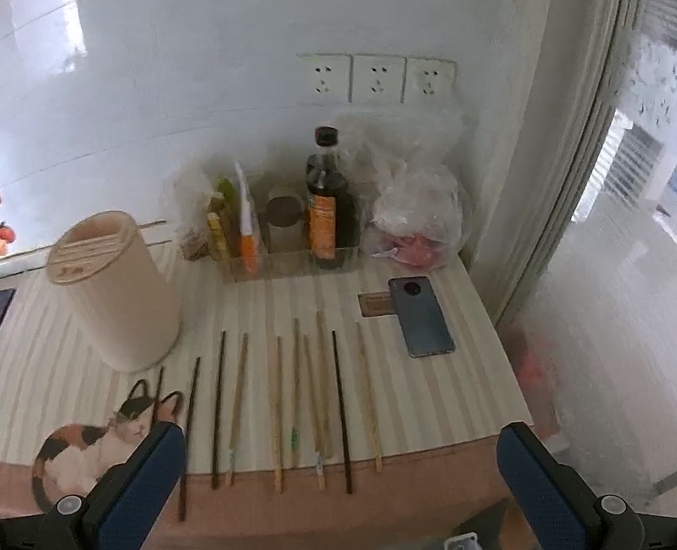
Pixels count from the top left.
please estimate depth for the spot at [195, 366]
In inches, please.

19.5 inches, roughly.

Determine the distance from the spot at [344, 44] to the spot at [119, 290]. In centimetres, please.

That's roughly 46.8 centimetres.

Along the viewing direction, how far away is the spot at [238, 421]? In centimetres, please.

The spot at [238, 421] sits about 44.1 centimetres away.

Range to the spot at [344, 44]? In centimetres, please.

About 48.9 centimetres.

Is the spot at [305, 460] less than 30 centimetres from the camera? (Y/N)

N

